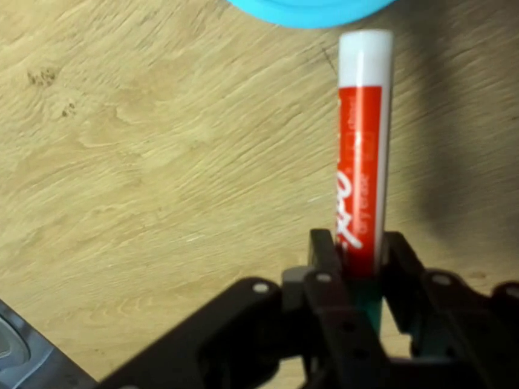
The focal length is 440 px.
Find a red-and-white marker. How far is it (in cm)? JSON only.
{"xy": [361, 158], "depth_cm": 14.2}
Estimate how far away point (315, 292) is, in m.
0.120
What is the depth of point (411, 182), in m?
0.267
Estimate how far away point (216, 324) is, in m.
0.104
